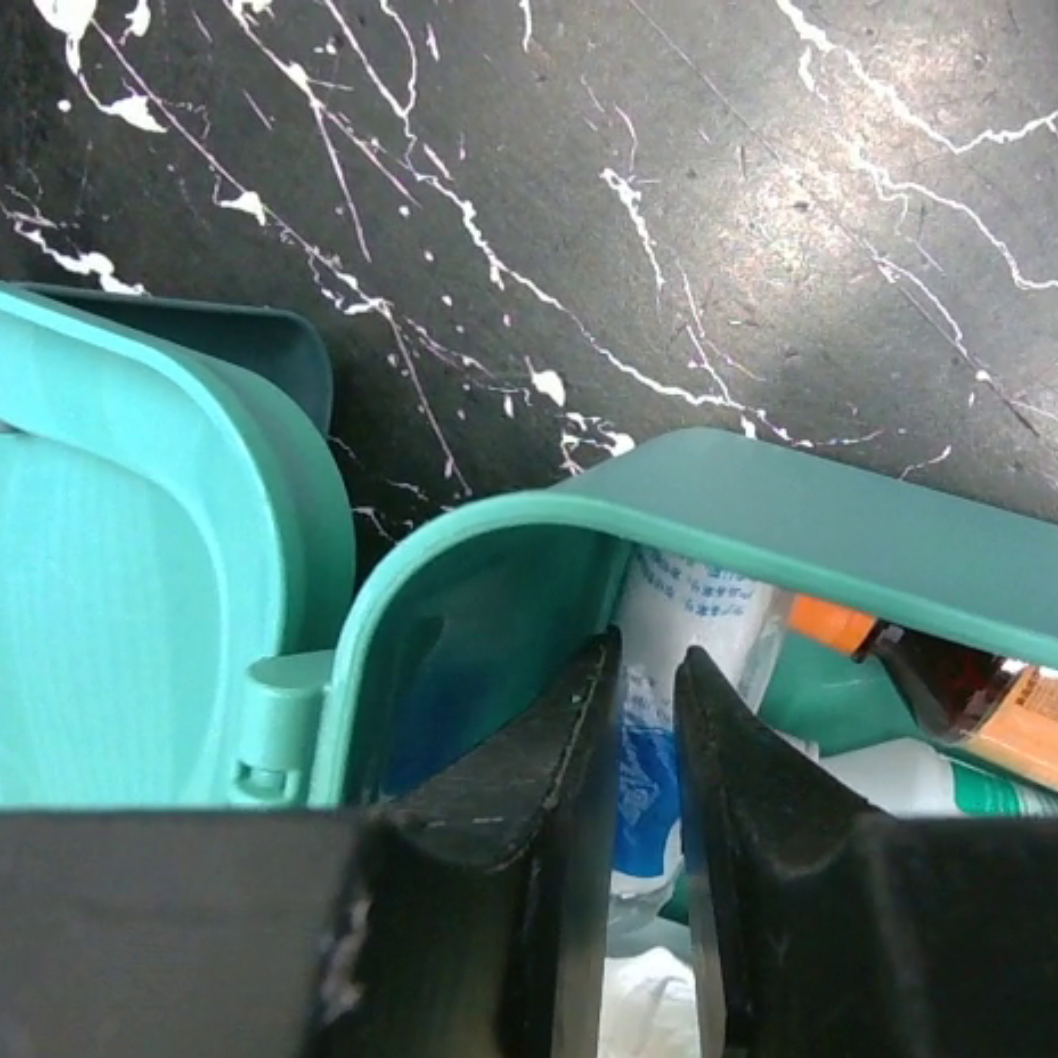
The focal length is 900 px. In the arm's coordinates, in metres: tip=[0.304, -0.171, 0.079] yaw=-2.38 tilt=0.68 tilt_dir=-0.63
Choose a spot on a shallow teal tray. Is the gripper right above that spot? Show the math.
Shallow teal tray: pixel (108, 644)
Going straight down, the gripper lands at: (645, 666)
Offset right in the picture ≈ -0.079 m
Offset up in the picture ≈ 0.007 m
Picture right, in the arm's axes = (cos(yaw), sin(yaw)) = (cos(-2.38), sin(-2.38)) = (-0.724, -0.690)
Picture up, in the arm's axes = (-sin(yaw), cos(yaw)) = (0.690, -0.724)
Move = offset right × picture right + offset up × picture up = -0.079 × (-0.724, -0.690) + 0.007 × (0.690, -0.724) = (0.062, 0.049) m
New position = tip + move = (0.304, -0.171) + (0.062, 0.049) = (0.366, -0.122) m
Distance to move = √(0.062² + 0.049²) = 0.079 m
Lined up (within 0.02 m)? 0.079 ≥ 0.02, so no
